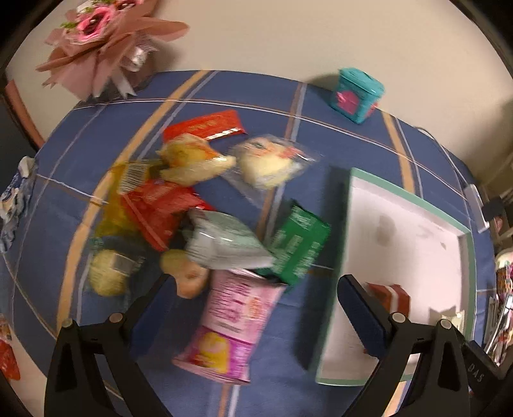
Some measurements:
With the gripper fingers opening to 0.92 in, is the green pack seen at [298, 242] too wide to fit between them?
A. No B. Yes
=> B
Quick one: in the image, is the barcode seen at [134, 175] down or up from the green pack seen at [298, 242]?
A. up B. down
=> A
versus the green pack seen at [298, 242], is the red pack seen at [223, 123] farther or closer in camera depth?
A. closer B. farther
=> B
